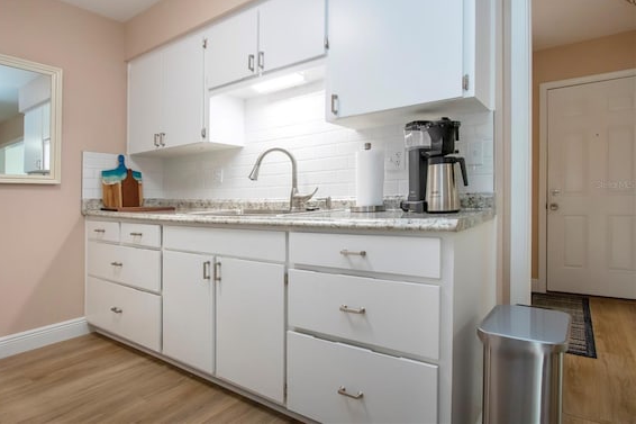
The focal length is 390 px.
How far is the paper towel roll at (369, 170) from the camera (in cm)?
197.0
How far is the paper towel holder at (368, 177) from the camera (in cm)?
197.3
